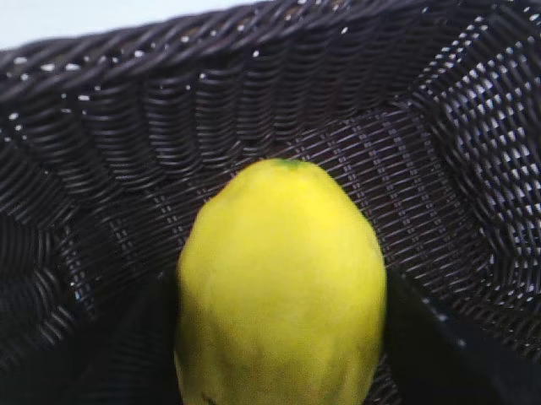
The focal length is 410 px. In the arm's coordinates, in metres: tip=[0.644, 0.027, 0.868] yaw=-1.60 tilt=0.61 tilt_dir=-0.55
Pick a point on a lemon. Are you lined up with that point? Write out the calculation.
Lemon: at (313, 342)
Where the gripper would land if lowered straight down: (280, 303)
Error right in the picture ≈ -0.001 m
Error up in the picture ≈ -0.007 m
Picture right, in the arm's axes = (cos(yaw), sin(yaw)) = (cos(-1.60), sin(-1.60)) = (-0.029, -1.000)
Picture up, in the arm's axes = (-sin(yaw), cos(yaw)) = (1.000, -0.029)
Move = error right × picture right + error up × picture up = -0.001 × (-0.029, -1.000) + (-0.007) × (1.000, -0.029) = (-0.007, 0.001) m
Goal = tip + move = (0.644, 0.027) + (-0.007, 0.001) = (0.637, 0.028) m
Distance to move = √((-0.007)² + 0.001²) = 0.007 m
Lined up (within 0.02 m)? 0.007 < 0.02, so yes
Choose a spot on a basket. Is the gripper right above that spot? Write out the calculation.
Basket: at (410, 97)
Where the gripper would land if lowered straight down: (280, 303)
Error right in the picture ≈ 0.117 m
Error up in the picture ≈ 0.112 m
Picture right, in the arm's axes = (cos(yaw), sin(yaw)) = (cos(-1.60), sin(-1.60)) = (-0.029, -1.000)
Picture up, in the arm's axes = (-sin(yaw), cos(yaw)) = (1.000, -0.029)
Move = error right × picture right + error up × picture up = 0.117 × (-0.029, -1.000) + 0.112 × (1.000, -0.029) = (0.109, -0.120) m
Goal = tip + move = (0.644, 0.027) + (0.109, -0.120) = (0.753, -0.093) m
Distance to move = √(0.109² + (-0.120)²) = 0.162 m
Lined up (within 0.02 m)? 0.162 ≥ 0.02, so no
